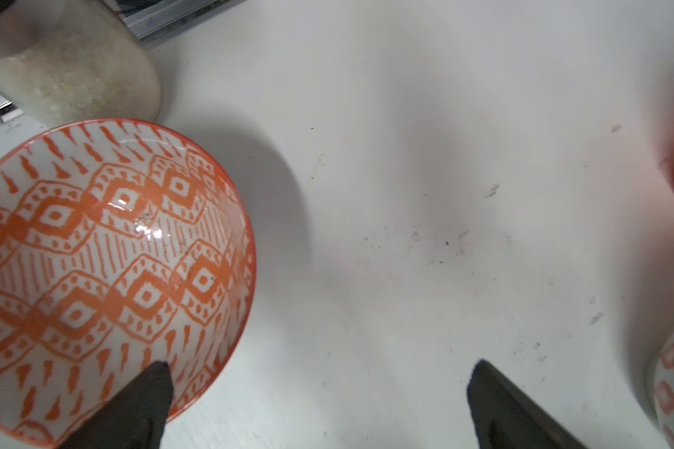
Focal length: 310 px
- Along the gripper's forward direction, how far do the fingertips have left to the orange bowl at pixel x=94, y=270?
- The orange bowl at pixel x=94, y=270: 6.8 centimeters.
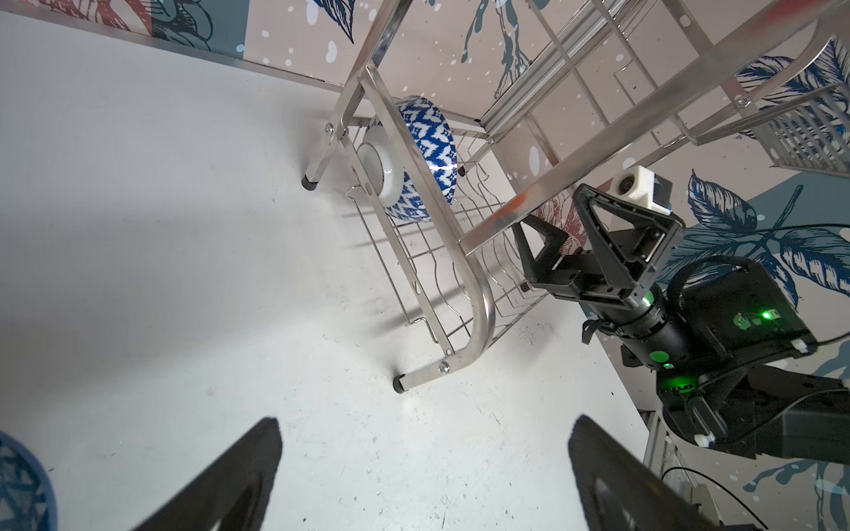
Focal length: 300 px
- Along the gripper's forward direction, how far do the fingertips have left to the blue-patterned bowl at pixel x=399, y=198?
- The blue-patterned bowl at pixel x=399, y=198: 21.2 centimeters.
